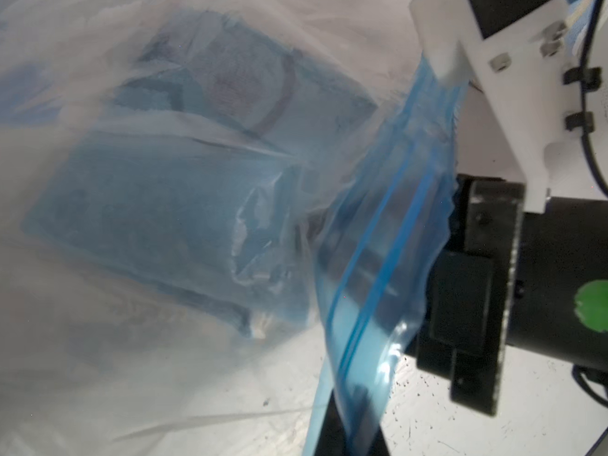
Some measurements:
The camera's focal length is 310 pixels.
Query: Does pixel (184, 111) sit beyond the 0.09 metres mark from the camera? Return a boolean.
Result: True
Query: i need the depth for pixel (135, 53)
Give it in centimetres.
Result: 18.8 centimetres
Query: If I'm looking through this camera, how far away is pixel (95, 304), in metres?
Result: 0.171 metres
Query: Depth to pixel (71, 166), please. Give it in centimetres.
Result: 17.6 centimetres
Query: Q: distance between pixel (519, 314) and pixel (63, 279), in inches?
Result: 7.9 inches
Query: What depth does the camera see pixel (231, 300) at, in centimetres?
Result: 18.4 centimetres
